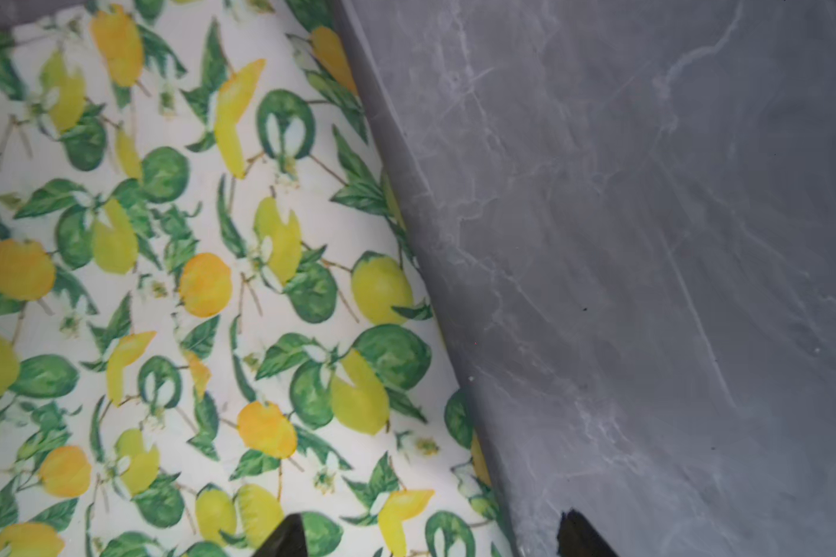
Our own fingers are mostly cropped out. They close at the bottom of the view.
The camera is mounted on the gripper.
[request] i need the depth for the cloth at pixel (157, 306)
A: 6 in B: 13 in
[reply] A
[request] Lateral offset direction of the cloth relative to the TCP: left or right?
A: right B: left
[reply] B
